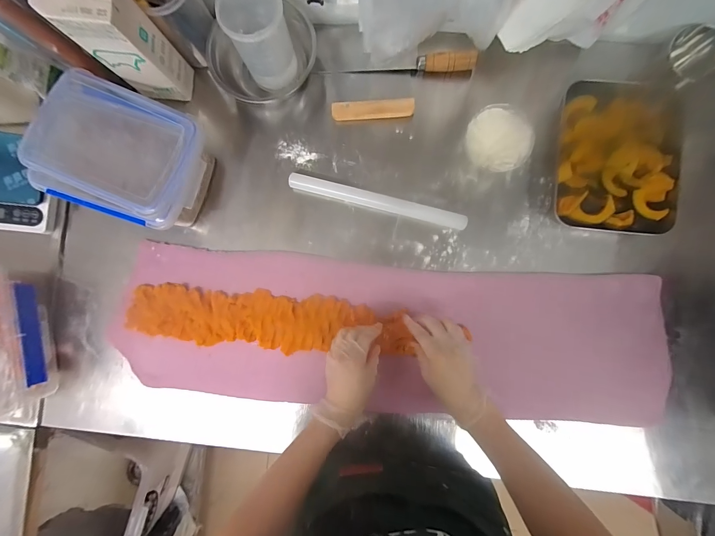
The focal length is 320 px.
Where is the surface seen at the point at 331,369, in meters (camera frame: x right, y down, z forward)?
(-0.040, 0.156, 0.483)

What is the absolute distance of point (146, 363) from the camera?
58.2 centimetres

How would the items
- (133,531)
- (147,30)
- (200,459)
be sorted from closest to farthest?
(147,30), (133,531), (200,459)

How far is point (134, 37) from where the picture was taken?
1.471 feet

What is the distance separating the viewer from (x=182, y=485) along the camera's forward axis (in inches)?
46.33

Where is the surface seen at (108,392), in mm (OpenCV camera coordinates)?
(-459, 229, 582)

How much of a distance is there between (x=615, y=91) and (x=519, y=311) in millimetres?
396

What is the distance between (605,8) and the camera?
44.5 centimetres

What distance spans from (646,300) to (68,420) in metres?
1.058

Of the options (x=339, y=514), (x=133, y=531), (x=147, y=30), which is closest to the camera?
(x=339, y=514)

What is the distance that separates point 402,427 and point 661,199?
0.579 meters

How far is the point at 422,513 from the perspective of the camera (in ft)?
1.339

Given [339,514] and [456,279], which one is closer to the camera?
[339,514]

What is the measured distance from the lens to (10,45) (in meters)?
0.489

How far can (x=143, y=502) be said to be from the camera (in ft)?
2.911

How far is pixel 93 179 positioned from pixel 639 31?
1003mm

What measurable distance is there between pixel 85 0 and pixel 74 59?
15.2cm

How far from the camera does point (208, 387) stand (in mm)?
564

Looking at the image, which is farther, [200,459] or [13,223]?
[200,459]

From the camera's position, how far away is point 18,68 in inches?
20.32

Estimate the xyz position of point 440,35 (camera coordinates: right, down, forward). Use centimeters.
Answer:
(15.0, -42.0, 56.9)

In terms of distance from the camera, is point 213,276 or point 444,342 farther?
point 213,276

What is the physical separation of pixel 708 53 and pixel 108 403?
1.221 meters
